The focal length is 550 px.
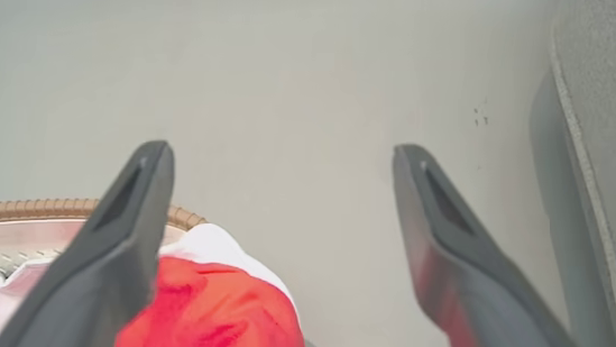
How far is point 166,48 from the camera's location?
594 mm

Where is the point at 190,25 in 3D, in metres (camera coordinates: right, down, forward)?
(-0.135, -0.169, 0.609)

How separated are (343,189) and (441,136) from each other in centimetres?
10.2

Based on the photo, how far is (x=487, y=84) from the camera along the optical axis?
20.90 inches

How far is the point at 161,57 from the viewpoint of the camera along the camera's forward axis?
1.927 ft

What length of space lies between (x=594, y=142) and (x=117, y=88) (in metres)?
0.446

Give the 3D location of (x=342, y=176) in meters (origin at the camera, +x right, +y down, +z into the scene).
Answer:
(0.030, 0.002, 0.496)

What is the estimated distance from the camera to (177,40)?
0.597 metres

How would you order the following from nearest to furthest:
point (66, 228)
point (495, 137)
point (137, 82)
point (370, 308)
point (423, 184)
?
1. point (423, 184)
2. point (66, 228)
3. point (370, 308)
4. point (495, 137)
5. point (137, 82)

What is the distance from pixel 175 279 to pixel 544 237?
299mm

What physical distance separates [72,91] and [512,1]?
18.84 inches

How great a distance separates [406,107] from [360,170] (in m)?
0.081

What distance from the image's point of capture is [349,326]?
43.4cm

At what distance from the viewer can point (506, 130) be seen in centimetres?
50.6

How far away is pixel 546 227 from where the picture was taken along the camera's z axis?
0.458m

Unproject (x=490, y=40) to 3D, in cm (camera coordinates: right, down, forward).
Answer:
(18.2, -13.3, 55.7)

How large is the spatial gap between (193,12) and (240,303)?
0.433 metres

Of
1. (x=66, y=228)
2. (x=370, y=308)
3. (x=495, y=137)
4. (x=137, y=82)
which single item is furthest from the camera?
(x=137, y=82)

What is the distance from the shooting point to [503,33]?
56.0 cm

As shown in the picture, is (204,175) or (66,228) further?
(204,175)

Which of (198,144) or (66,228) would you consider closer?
(66,228)

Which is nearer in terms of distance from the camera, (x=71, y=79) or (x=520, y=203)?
(x=520, y=203)

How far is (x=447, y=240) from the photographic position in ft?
0.287
